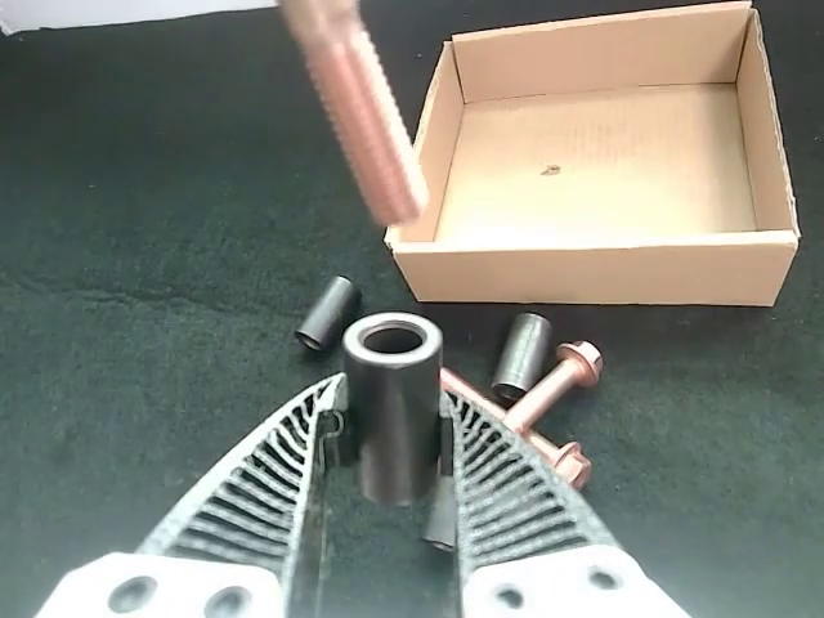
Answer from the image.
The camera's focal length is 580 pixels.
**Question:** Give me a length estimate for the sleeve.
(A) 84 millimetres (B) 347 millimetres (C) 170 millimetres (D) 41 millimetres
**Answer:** (D)

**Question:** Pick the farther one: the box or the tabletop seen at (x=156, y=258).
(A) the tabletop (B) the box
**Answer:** (A)

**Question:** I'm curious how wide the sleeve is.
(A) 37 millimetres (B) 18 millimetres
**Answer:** (B)

